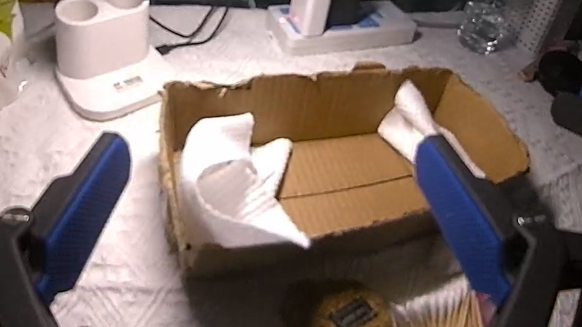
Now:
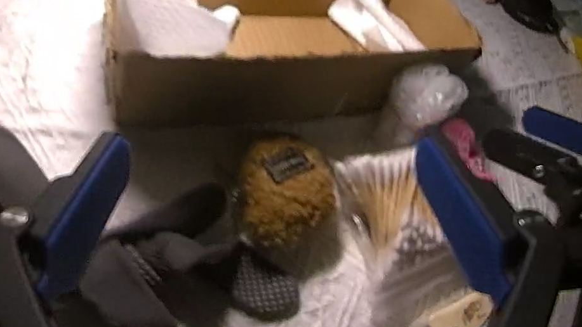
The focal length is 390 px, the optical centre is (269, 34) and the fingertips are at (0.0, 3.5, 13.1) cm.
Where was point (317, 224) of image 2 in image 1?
out of view
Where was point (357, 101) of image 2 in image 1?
[411, 233]
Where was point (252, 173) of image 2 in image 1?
[322, 326]
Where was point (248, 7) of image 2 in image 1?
[299, 135]
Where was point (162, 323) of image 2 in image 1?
out of view
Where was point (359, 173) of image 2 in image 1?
[416, 313]
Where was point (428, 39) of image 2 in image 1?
[476, 152]
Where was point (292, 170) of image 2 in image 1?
[358, 321]
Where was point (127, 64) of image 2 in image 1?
[200, 253]
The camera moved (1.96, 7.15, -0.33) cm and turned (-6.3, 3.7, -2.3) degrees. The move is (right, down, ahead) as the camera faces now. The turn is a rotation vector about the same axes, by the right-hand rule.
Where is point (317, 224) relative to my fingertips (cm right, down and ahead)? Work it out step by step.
In image 1: out of view, so can't triangulate
Depth ≈ 17.6 cm
Right of the camera ≈ 2.4 cm
Down from the camera ≈ 9.4 cm
Offset = (right, down, depth) - fingertips = (2.4, 9.4, 17.6) - (0.0, 3.5, 13.1) = (2.4, 5.9, 4.5) cm
Would closing now pinch that exact spot? no
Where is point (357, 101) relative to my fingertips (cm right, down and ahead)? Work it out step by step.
In image 1: (411, 233)
Lens distortion: too large to triangulate
Depth ≈ 25.8 cm
Right of the camera ≈ 5.9 cm
Down from the camera ≈ 4.6 cm
Offset = (right, down, depth) - fingertips = (5.9, 4.6, 25.8) - (0.0, 3.5, 13.1) = (5.9, 1.1, 12.7) cm
Would closing now pinch that exact spot? no
